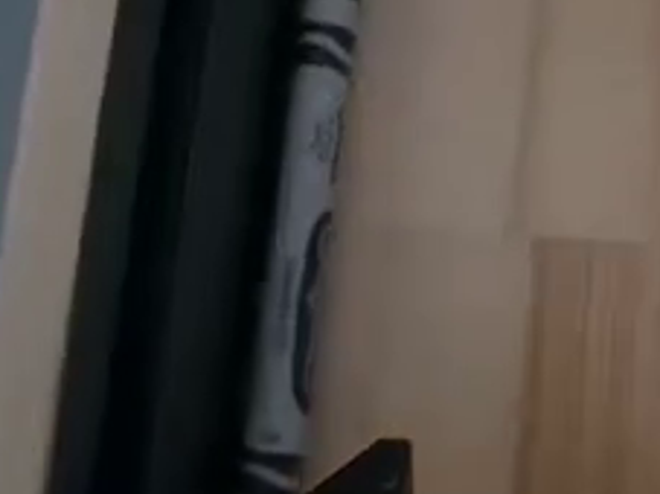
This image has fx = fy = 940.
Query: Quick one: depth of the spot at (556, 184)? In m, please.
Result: 0.130 m
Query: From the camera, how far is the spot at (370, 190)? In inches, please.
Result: 5.3 in
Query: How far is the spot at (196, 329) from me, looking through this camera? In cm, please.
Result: 12.1 cm
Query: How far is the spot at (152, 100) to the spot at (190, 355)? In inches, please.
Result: 1.3 in
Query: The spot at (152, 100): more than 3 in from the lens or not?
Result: yes
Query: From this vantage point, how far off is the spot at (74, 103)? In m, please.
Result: 0.129 m
